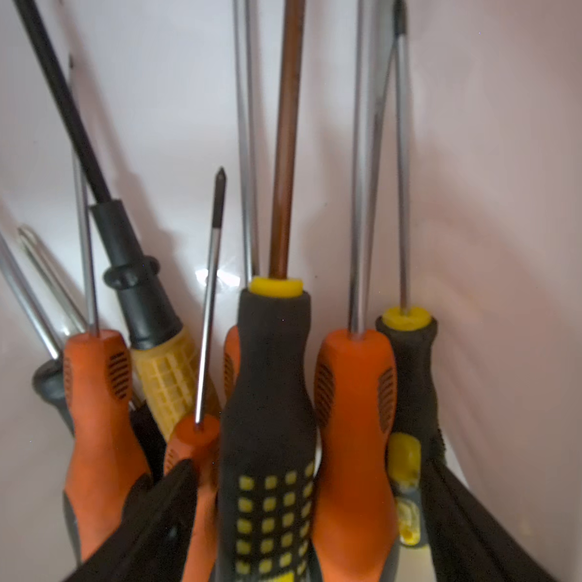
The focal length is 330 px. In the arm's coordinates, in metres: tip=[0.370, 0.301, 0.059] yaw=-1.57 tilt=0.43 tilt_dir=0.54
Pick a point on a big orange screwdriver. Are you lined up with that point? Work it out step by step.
Big orange screwdriver: at (355, 544)
Spot straight below the gripper: (319, 476)
Error right in the picture: about 0.012 m
Error up in the picture: about -0.011 m
Picture right, in the arm's axes = (cos(yaw), sin(yaw)) = (cos(-1.57), sin(-1.57)) = (0.001, -1.000)
Picture up, in the arm's axes = (-sin(yaw), cos(yaw)) = (1.000, 0.001)
Move = error right * picture right + error up * picture up = 0.012 * (0.001, -1.000) + (-0.011) * (1.000, 0.001) = (-0.011, -0.012) m
Target = tip + move = (0.370, 0.301) + (-0.011, -0.012) = (0.359, 0.289) m
Length of the move = sqrt((-0.011)^2 + (-0.012)^2) = 0.016 m
Lined up (within 0.02 m)? 0.016 < 0.02, so yes
